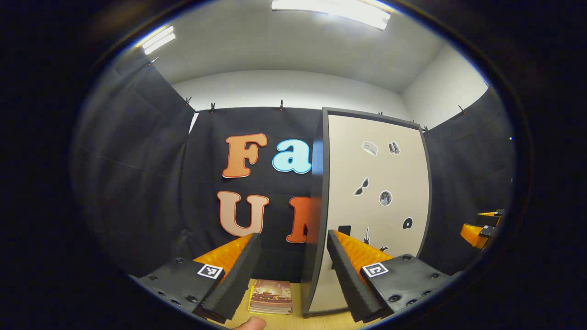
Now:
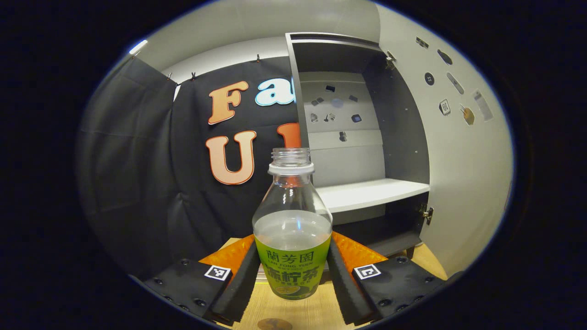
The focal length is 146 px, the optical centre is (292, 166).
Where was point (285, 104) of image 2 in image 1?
[301, 174]
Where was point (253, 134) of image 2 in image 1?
[266, 200]
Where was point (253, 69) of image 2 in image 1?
[275, 120]
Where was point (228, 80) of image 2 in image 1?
[247, 126]
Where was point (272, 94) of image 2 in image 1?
[290, 159]
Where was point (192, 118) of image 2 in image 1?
[206, 161]
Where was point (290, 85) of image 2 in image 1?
[309, 152]
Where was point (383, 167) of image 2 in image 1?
hidden
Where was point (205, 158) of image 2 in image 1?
[214, 206]
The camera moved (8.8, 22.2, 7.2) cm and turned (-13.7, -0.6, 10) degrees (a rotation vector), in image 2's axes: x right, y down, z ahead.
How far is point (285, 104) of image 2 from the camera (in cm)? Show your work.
Same point in image 1: (301, 174)
Lens distortion: too large to triangulate
Estimated depth ≈ 72.8 cm
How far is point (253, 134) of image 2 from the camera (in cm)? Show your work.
Same point in image 1: (266, 200)
Lens distortion: too large to triangulate
Estimated depth ≈ 72.3 cm
